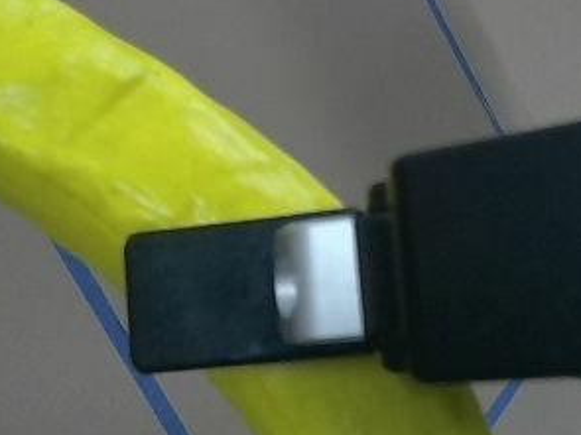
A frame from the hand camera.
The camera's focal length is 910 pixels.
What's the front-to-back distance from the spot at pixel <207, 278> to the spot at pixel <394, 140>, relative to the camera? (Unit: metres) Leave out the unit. 0.504
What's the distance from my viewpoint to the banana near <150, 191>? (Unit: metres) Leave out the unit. 0.149
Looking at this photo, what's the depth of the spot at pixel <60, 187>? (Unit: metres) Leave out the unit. 0.150
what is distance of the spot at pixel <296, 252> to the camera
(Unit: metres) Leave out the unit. 0.128
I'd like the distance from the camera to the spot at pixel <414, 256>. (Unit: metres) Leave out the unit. 0.111
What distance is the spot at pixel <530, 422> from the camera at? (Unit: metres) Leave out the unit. 0.662
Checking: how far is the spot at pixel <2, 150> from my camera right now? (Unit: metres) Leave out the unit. 0.150
